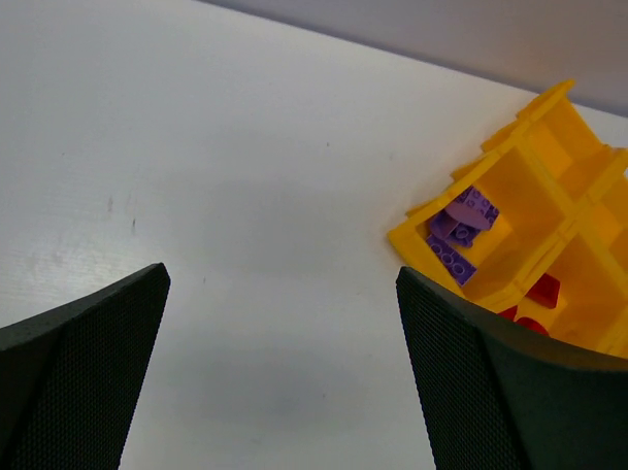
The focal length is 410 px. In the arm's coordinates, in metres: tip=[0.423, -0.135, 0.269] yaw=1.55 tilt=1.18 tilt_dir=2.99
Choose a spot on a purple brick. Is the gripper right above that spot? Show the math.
Purple brick: pixel (457, 264)
Going straight down, the gripper lands at: (210, 312)
Error right in the picture ≈ 0.260 m
Error up in the picture ≈ 0.058 m
Picture right, in the arm's axes = (cos(yaw), sin(yaw)) = (cos(1.55), sin(1.55)) = (0.021, 1.000)
Picture up, in the arm's axes = (-sin(yaw), cos(yaw)) = (-1.000, 0.021)
Move = error right × picture right + error up × picture up = 0.260 × (0.021, 1.000) + 0.058 × (-1.000, 0.021) = (-0.053, 0.261) m
Goal = tip + move = (0.423, -0.135) + (-0.053, 0.261) = (0.370, 0.126) m
Length of the move = √((-0.053)² + 0.261²) = 0.266 m
Lined up (within 0.02 m)? 0.266 ≥ 0.02, so no
